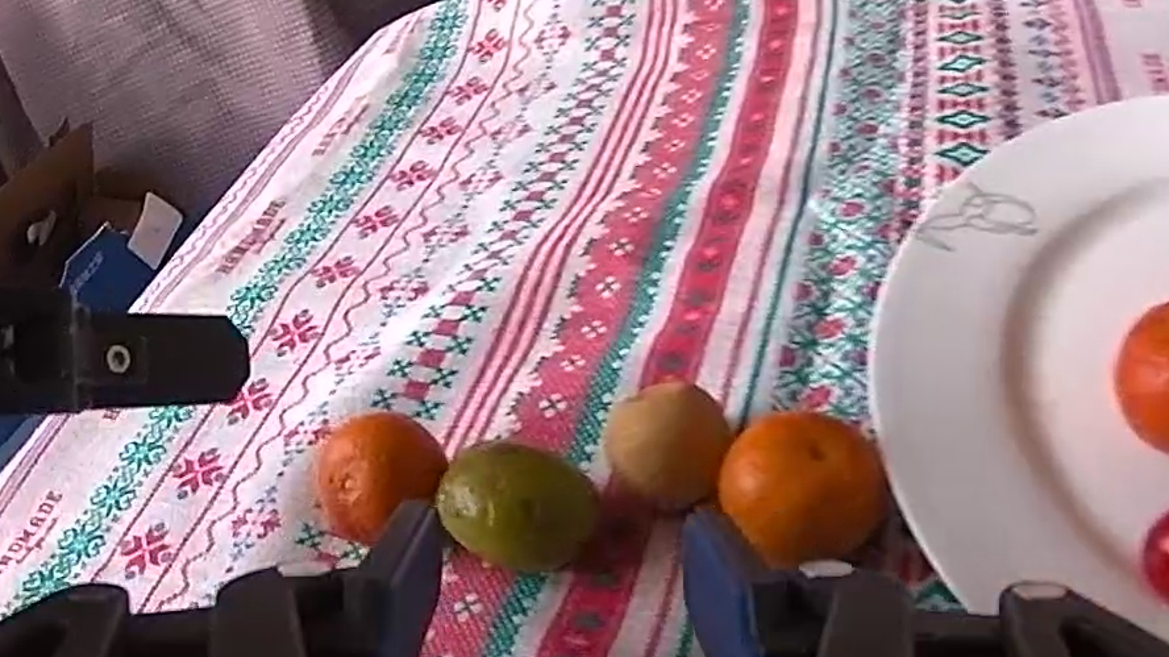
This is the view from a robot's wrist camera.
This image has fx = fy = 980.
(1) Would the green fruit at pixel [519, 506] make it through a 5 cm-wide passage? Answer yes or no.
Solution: yes
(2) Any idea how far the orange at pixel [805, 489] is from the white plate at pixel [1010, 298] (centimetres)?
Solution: 7.9
